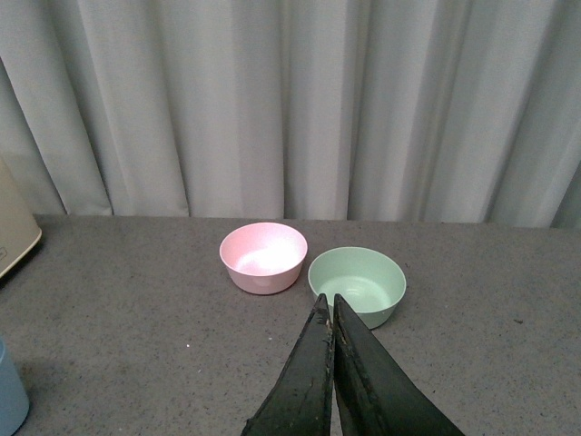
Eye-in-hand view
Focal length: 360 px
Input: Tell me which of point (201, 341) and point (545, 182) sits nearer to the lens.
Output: Point (201, 341).
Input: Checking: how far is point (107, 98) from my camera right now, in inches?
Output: 20.0 inches.
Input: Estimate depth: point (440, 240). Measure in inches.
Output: 23.1 inches.
